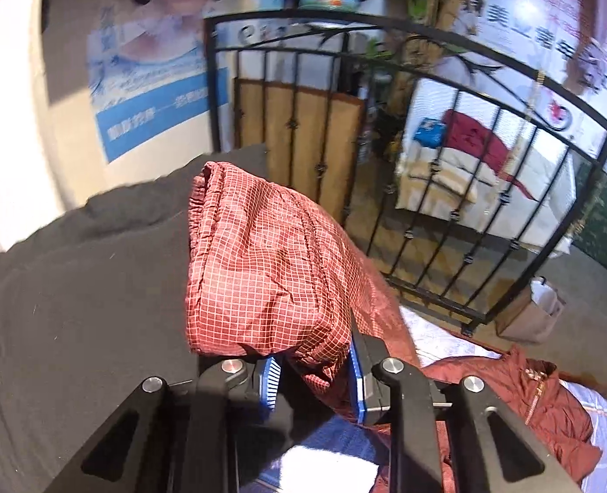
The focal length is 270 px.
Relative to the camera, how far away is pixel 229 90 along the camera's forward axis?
934mm

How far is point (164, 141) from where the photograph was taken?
795 mm

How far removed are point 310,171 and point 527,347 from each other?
135.2cm

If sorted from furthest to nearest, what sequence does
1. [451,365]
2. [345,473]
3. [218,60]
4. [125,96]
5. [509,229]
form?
[509,229]
[218,60]
[125,96]
[451,365]
[345,473]

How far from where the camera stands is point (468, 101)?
4.258ft

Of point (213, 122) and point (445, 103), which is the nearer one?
point (213, 122)

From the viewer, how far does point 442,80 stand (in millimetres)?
533

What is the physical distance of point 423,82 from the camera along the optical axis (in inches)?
51.77

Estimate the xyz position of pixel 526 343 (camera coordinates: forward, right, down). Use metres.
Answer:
(0.932, 1.105, 0.493)

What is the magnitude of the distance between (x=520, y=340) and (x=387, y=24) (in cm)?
140.4

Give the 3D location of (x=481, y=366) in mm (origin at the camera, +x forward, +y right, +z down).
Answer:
(381, 326, 224)

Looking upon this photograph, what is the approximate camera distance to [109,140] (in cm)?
59.4

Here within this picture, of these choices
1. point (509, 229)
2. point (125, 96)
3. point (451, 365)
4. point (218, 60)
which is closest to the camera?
point (451, 365)

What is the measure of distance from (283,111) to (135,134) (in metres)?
0.510

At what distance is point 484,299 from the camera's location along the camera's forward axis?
1154 millimetres

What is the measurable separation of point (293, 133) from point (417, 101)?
1.009 metres

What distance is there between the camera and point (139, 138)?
694 mm

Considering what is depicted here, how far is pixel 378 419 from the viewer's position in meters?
0.067

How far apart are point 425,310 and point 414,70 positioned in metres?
0.988

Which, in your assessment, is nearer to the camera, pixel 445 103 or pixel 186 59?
pixel 186 59

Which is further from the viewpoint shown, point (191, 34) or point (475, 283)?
point (475, 283)

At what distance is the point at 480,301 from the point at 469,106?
120.4cm

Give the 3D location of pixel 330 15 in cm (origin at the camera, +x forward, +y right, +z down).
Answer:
(50.4, 6.3, -59.9)
